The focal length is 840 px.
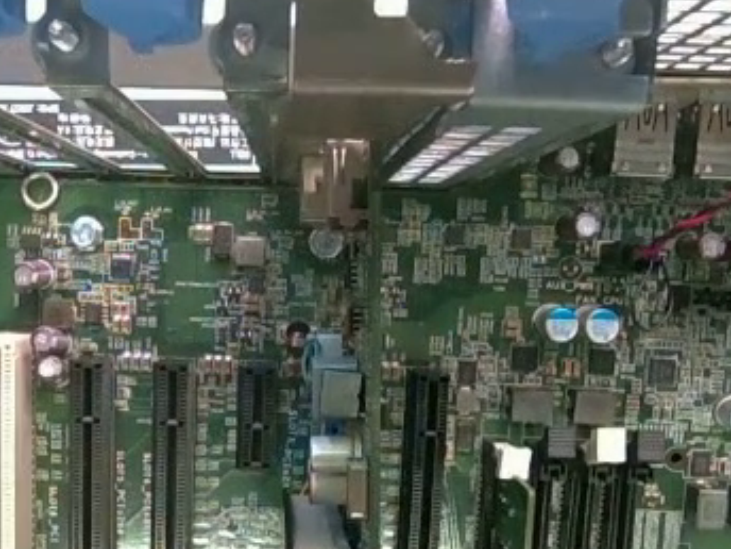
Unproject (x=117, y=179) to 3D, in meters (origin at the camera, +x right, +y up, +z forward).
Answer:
(-0.060, 0.023, 0.200)

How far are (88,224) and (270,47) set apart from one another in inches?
4.69

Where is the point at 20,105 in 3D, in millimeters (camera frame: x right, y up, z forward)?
(-47, 23, 111)

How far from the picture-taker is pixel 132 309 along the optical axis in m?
0.20

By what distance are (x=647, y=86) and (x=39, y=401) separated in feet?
0.52

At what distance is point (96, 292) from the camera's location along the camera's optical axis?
0.20 m

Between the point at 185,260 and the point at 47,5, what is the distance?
115mm

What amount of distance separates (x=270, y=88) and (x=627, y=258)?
13.5 centimetres

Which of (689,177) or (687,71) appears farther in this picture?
(689,177)

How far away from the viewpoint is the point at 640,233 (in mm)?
209

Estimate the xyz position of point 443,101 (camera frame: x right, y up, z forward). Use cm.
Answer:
(0.8, 1.9, 9.9)

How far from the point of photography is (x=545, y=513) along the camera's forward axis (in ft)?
0.68

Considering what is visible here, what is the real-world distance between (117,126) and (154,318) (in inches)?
3.30

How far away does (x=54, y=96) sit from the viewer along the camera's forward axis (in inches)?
4.18

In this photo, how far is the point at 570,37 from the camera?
0.09m

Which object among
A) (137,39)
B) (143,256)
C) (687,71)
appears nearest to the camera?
(137,39)

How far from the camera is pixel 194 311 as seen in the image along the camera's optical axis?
0.662ft

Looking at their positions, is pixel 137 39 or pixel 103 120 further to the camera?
pixel 103 120

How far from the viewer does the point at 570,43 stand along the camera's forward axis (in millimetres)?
91

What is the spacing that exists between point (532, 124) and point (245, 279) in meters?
0.11

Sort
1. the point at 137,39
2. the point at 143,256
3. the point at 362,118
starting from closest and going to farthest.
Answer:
the point at 137,39 < the point at 362,118 < the point at 143,256

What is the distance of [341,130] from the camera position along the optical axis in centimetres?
12.4
